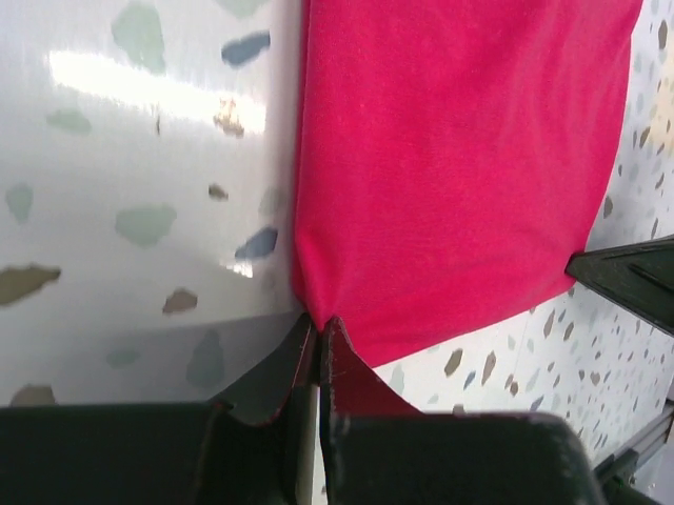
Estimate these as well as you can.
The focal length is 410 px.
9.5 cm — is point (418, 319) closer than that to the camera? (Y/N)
N

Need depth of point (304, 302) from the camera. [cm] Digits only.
14.6

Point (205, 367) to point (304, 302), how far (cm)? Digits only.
3.9

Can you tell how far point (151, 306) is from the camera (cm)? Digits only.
11.6

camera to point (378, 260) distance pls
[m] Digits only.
0.155

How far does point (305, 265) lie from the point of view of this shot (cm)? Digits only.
13.7

